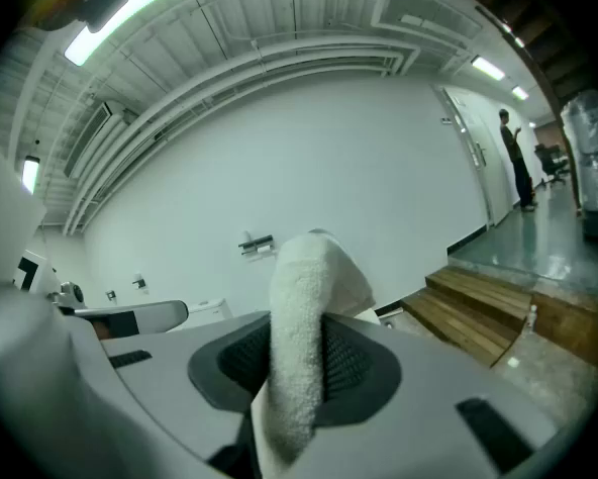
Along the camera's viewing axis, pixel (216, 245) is 133 cm out.
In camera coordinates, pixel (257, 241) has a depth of 123 cm.
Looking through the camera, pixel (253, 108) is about 127 cm away.
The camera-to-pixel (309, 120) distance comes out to 126 cm.
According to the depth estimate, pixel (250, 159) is 129 cm from the camera.
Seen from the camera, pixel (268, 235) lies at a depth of 124 cm.
